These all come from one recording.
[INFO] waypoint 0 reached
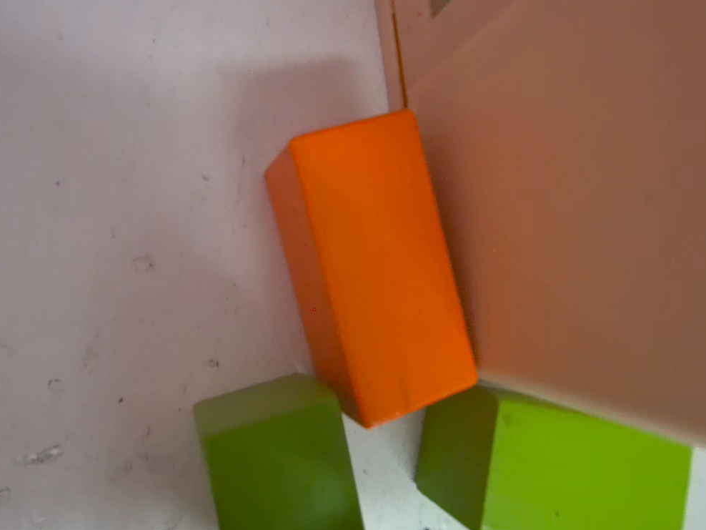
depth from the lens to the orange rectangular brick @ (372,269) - 4.1 inches
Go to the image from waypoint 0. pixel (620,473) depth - 4.9 inches
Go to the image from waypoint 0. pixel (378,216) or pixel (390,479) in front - pixel (378,216)
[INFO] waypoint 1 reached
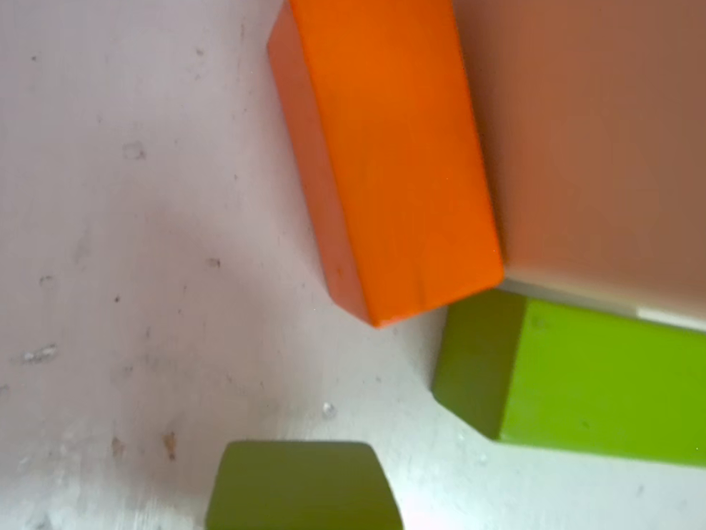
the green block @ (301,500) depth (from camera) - 3.0 inches
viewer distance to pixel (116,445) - 4.2 inches
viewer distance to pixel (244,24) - 4.3 inches
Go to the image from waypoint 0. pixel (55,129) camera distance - 4.2 inches
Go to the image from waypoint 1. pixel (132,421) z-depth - 4.2 inches
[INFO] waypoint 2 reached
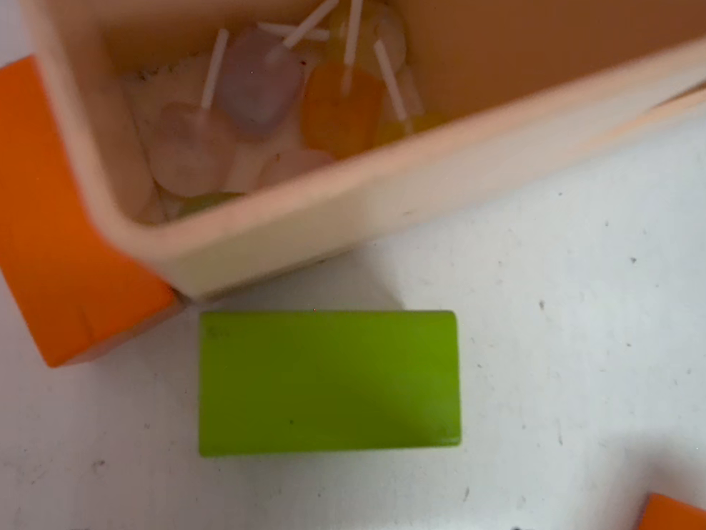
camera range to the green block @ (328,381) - 4.2 inches
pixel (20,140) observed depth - 3.8 inches
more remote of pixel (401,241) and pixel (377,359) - pixel (401,241)
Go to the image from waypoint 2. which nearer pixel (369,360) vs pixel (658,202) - pixel (369,360)
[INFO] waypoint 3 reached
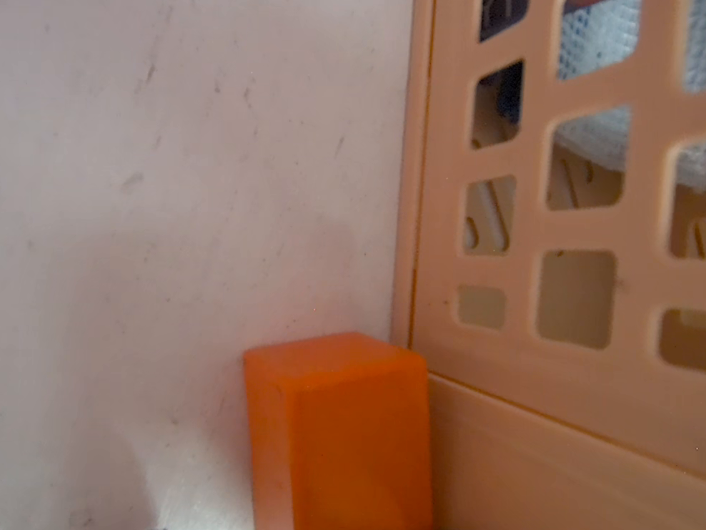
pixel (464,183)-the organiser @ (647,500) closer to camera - the organiser @ (647,500)
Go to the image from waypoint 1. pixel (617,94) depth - 2.8 inches
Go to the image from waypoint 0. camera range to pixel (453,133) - 4.4 inches
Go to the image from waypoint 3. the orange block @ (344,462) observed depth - 3.4 inches
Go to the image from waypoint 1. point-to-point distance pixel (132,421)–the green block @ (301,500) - 2.1 inches
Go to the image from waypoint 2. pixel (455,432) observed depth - 4.5 inches
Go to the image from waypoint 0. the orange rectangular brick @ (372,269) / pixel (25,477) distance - 3.6 inches
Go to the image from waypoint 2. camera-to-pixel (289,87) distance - 5.0 inches
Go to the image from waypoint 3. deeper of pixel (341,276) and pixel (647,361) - pixel (341,276)
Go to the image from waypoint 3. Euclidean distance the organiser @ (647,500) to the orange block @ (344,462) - 1.8 inches
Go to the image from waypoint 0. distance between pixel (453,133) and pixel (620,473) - 3.5 inches
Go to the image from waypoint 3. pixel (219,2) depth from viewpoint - 4.0 inches
